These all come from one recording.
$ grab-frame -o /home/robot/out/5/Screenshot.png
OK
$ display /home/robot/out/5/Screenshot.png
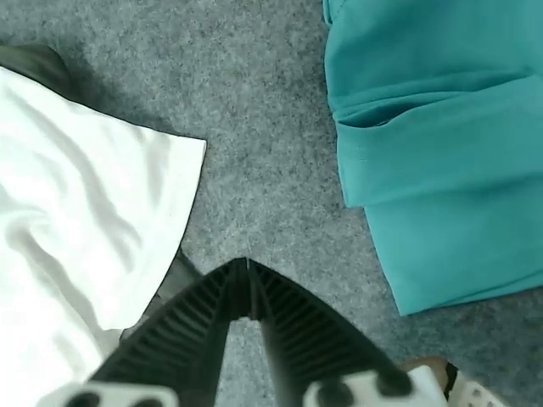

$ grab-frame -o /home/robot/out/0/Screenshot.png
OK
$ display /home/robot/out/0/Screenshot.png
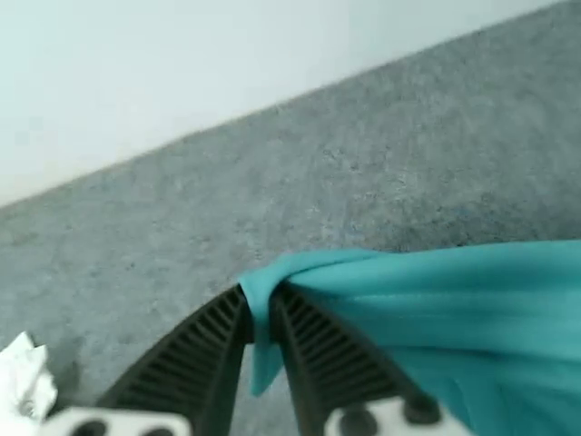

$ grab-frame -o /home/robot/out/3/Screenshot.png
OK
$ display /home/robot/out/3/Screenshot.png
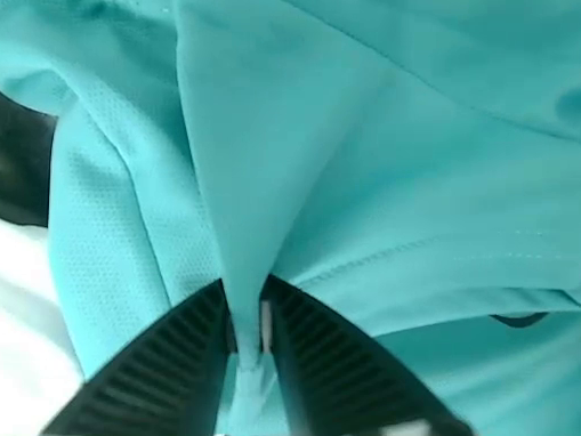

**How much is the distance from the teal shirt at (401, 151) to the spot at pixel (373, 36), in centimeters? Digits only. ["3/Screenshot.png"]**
3.4

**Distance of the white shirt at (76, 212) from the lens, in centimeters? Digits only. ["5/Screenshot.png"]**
22.6

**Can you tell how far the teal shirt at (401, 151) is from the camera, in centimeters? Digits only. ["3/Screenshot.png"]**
15.0

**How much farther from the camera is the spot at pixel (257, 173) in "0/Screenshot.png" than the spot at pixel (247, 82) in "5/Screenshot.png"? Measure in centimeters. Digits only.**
12.2

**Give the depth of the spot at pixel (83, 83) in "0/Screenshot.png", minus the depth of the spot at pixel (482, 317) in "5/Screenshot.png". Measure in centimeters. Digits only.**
12.4

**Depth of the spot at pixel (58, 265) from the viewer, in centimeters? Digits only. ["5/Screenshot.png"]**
23.7

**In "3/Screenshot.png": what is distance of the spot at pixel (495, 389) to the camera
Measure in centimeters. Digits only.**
18.1

